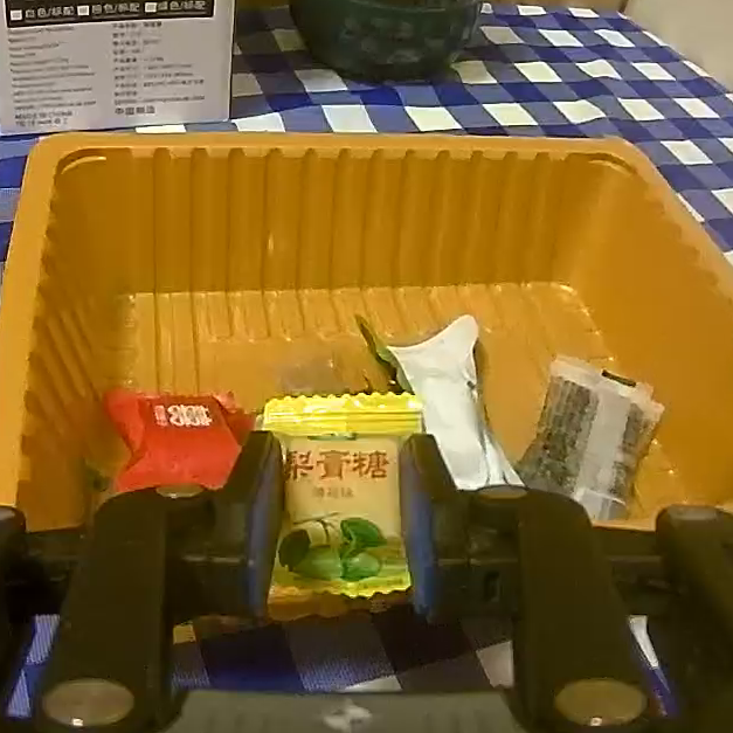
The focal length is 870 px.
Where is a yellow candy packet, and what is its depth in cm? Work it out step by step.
Pixel: (339, 543)
Edge pixels: (338, 395), (346, 596)
Apparent size = sqrt((346 - 338)^2 + (596 - 395)^2) = 201 px
Actual size ≈ 3.5 cm
Depth = focal length * actual size / apparent size = 870 * 3.5 / 201 = 15.1 cm
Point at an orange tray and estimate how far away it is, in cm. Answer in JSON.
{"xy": [189, 263], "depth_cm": 36.7}
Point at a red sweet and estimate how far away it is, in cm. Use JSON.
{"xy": [182, 437], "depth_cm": 27.0}
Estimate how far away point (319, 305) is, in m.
0.377
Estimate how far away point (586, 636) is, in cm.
6.9
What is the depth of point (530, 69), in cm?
60.8
